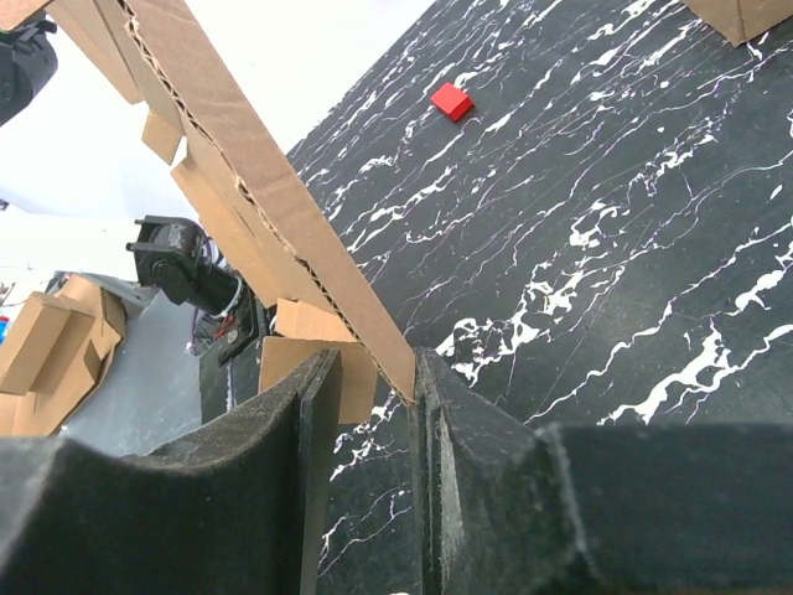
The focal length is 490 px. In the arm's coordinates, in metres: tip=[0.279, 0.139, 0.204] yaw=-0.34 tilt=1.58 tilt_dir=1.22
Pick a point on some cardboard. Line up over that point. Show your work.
Cardboard: pixel (736, 25)
Where the gripper would land: (588, 509)
Gap right in the picture ≈ 0.199 m
Gap up in the picture ≈ 0.286 m
Picture right, in the arm's axes = (cos(yaw), sin(yaw)) = (cos(-0.34), sin(-0.34)) = (0.943, -0.333)
Picture up, in the arm's axes = (-sin(yaw), cos(yaw)) = (0.333, 0.943)
Move = gap right × picture right + gap up × picture up = 0.199 × (0.943, -0.333) + 0.286 × (0.333, 0.943) = (0.283, 0.203) m
New position = tip + move = (0.279, 0.139) + (0.283, 0.203) = (0.562, 0.342) m
Distance to move = √(0.283² + 0.203²) = 0.348 m
Lined up before moving (within 0.02 m)? 0.348 ≥ 0.02, so no
